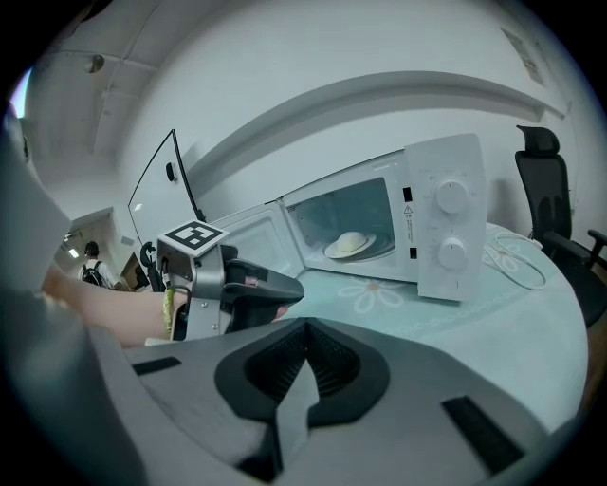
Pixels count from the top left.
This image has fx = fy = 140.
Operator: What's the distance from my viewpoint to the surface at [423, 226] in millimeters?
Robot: 168
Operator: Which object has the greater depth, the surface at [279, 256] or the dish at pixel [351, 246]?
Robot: surface at [279, 256]
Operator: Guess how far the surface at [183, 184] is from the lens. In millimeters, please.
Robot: 655
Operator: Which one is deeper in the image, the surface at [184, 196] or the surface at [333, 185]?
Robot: surface at [184, 196]
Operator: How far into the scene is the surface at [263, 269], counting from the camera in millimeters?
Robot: 170
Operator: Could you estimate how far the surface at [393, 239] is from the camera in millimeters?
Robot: 372
